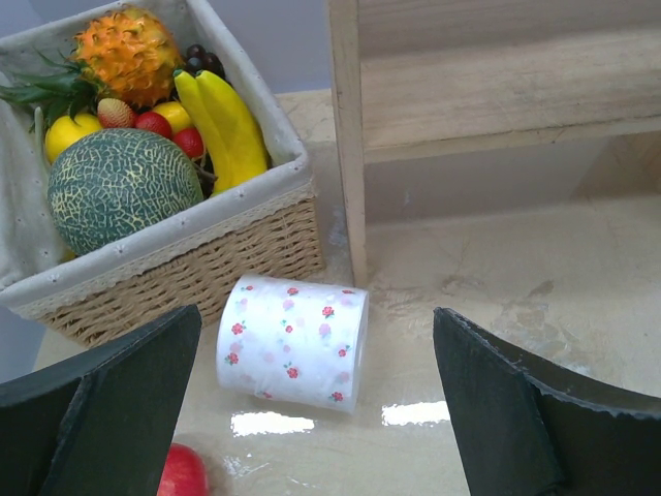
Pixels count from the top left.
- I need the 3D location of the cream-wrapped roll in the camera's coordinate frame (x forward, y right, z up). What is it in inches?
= (12.7, -1.5, -2.6)
